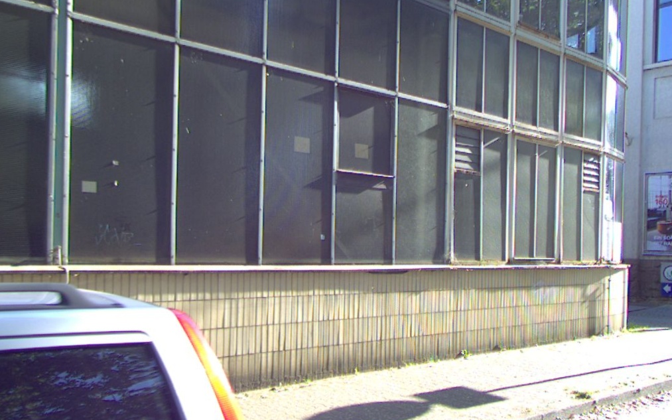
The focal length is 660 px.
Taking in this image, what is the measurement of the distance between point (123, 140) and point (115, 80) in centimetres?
47

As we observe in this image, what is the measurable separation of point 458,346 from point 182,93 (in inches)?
184

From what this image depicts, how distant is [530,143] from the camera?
10228mm

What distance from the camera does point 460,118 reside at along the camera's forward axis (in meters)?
8.64

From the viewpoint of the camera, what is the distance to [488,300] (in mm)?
8833

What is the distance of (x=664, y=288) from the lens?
21273mm

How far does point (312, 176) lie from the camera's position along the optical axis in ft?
22.5

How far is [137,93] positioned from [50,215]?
49.8 inches

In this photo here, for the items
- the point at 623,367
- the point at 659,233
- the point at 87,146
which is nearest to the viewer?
the point at 87,146

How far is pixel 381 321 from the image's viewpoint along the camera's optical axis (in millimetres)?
7381

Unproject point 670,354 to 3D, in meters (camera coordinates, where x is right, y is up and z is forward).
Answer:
(4.46, -1.89, 9.30)

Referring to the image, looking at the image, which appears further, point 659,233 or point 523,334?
point 659,233

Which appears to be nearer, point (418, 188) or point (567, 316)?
point (418, 188)

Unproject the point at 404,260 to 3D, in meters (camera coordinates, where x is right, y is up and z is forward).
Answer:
(0.79, -0.57, 7.82)

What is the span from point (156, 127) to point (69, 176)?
0.87 metres

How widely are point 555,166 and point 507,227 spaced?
1.57m

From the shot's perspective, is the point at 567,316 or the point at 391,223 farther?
the point at 567,316

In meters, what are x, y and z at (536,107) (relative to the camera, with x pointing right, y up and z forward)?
(2.86, 1.42, 10.00)

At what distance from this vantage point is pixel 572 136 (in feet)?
34.8

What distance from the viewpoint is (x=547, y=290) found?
388 inches

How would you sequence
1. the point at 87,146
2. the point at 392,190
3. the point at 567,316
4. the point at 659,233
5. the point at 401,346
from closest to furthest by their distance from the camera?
the point at 87,146, the point at 401,346, the point at 392,190, the point at 567,316, the point at 659,233

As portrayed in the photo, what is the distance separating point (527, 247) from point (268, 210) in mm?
4693

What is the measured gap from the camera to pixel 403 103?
29.6 ft
